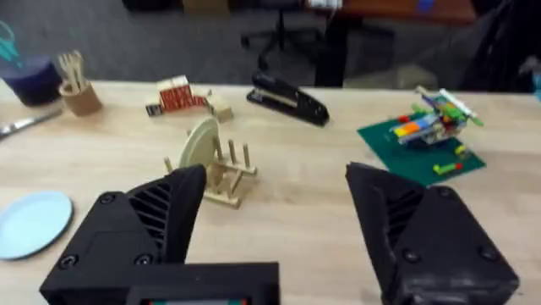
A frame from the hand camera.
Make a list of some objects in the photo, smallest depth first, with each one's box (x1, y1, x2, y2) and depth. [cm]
- cream plate: [178, 117, 219, 168], 45.1 cm
- light blue plate: [0, 191, 73, 259], 47.5 cm
- colorful toy brick model: [390, 87, 484, 146], 48.7 cm
- silver knife: [0, 109, 63, 140], 61.3 cm
- wooden toy block: [206, 94, 233, 123], 61.4 cm
- wooden cup: [59, 80, 102, 117], 63.3 cm
- black stapler: [247, 72, 329, 126], 63.3 cm
- wooden toy block: [145, 104, 163, 117], 63.6 cm
- dark blue container: [0, 56, 63, 107], 65.0 cm
- black office chair: [241, 0, 324, 69], 260.9 cm

